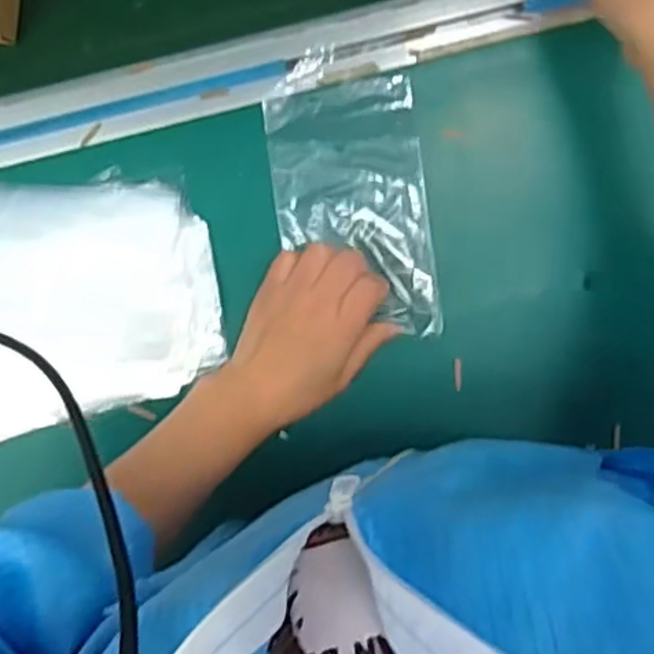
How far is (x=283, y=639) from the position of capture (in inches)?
10.22

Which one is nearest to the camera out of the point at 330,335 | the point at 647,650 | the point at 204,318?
the point at 647,650

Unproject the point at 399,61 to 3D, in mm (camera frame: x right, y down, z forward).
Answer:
(50, -185, 511)

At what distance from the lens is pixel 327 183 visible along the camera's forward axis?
0.52 meters

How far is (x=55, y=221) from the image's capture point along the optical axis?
52.5 cm

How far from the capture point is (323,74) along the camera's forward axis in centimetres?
51.1

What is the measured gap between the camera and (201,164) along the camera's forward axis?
1.704ft

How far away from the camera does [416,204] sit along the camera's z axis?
1.716ft

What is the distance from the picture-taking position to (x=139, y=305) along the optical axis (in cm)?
52.7

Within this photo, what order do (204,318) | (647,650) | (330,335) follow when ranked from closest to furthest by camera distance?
(647,650)
(330,335)
(204,318)

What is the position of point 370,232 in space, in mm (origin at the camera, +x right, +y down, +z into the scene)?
(29, -66, 523)

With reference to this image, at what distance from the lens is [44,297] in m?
0.53

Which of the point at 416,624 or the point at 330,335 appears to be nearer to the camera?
the point at 416,624

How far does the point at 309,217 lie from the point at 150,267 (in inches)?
4.39

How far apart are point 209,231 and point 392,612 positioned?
0.33m

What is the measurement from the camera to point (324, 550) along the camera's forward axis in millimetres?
292

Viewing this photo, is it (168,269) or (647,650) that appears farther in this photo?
(168,269)

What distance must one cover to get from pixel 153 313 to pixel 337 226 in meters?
0.14

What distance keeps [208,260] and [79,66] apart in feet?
0.55

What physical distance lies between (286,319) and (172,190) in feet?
0.41

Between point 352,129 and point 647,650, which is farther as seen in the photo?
point 352,129

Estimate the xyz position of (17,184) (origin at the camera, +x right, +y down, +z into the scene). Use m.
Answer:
(-0.211, -0.099, 0.526)
